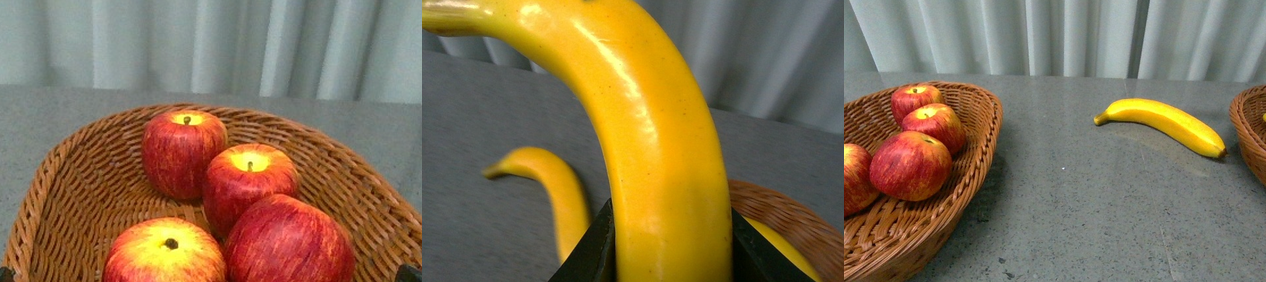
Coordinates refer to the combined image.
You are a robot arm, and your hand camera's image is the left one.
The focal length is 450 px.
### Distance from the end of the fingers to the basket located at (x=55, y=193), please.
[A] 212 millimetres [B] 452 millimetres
A

